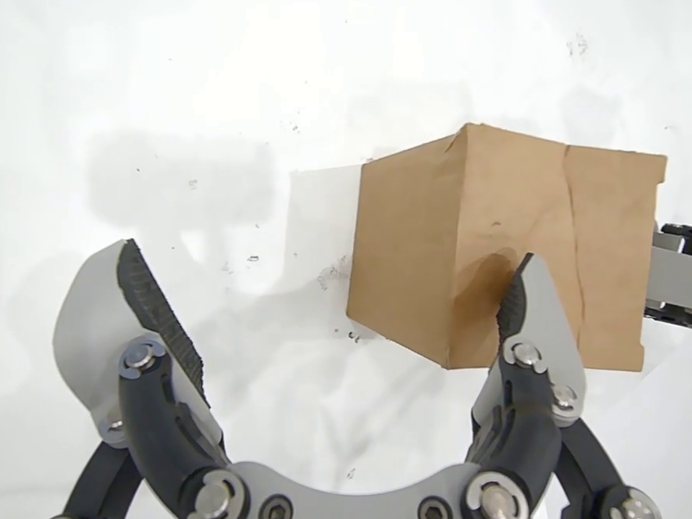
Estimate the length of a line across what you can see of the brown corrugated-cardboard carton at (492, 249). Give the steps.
Physical size ≈ 12.3 cm
Opposite edges: (355, 233), (648, 268)
Size in the image = √((648 − 355)² + (268 − 233)²) = 295 px
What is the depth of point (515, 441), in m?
0.07
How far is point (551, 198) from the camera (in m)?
0.13
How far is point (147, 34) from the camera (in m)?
0.15
